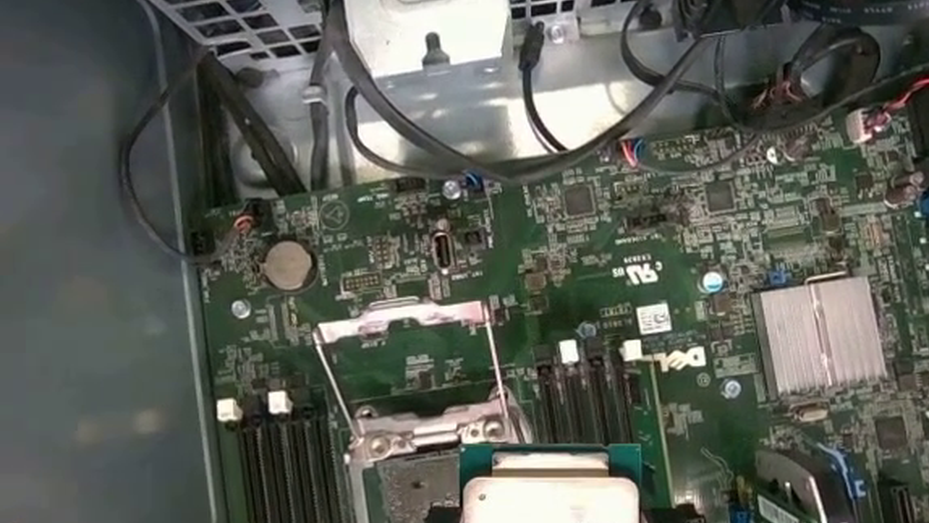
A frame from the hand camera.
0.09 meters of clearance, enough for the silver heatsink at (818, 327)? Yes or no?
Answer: yes
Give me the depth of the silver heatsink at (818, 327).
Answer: 25.3 centimeters
